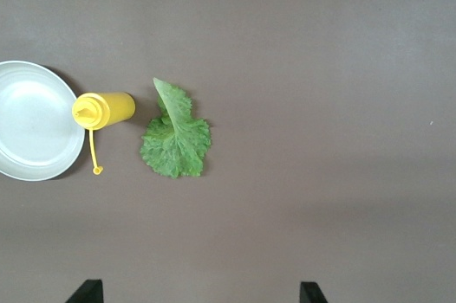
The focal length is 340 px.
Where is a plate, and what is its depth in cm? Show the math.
Pixel: (22, 131)
Opposite edges: (8, 61), (37, 180)
Span in the image = √((37 - 8)² + (180 - 61)²) = 122 px
True span ≈ 19.8 cm
Depth = focal length × true span / span in the image = 340 × 19.8 / 122 = 55.2 cm
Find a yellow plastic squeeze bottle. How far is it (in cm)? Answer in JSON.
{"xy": [96, 110], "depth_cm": 41.8}
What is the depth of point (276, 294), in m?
0.649
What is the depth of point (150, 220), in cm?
61.5
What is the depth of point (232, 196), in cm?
60.2
